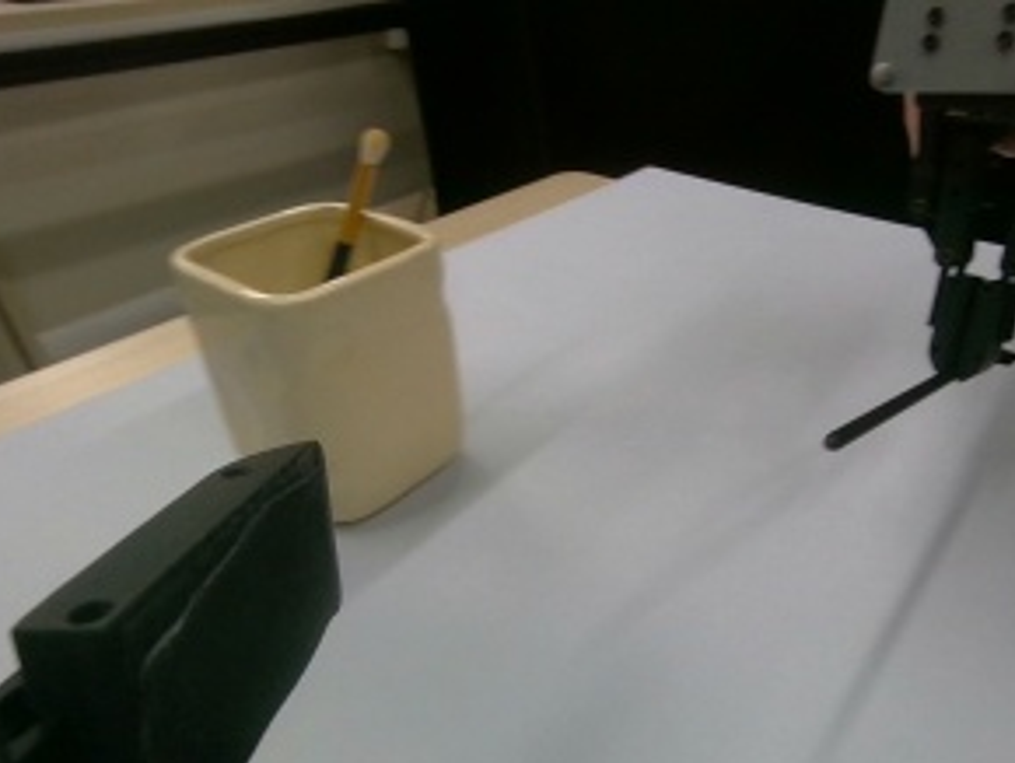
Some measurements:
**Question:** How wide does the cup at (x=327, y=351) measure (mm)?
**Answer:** I'd say 96mm.

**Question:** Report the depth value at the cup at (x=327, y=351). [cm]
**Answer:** 27.3cm.

